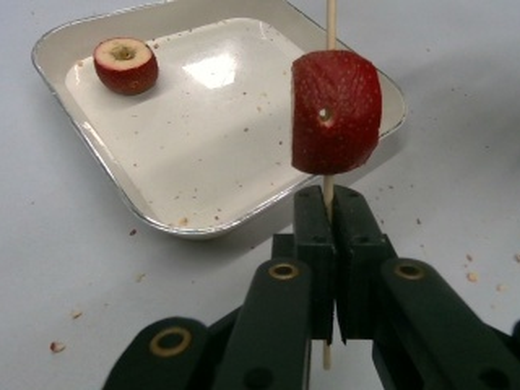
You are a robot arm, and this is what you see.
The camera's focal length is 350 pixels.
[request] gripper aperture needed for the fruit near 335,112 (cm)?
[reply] about 2cm
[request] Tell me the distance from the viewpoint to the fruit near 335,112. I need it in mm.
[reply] about 79mm
